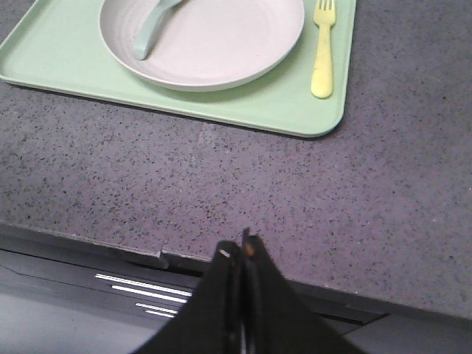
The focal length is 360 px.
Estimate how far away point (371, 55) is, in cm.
40.2
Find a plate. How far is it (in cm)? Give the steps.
Location: (217, 44)
Endpoints: (106, 45), (293, 45)
Size in pixels = 293 − 106 = 187 px
Physical size ≈ 19.3 cm
Distance from the camera = focal length × physical size / size in pixels = 360 × 19.3 / 187 = 37.2 cm
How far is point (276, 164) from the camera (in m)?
0.336
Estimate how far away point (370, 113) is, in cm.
36.3
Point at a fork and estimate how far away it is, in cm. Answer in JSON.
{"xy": [325, 23], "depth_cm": 42.2}
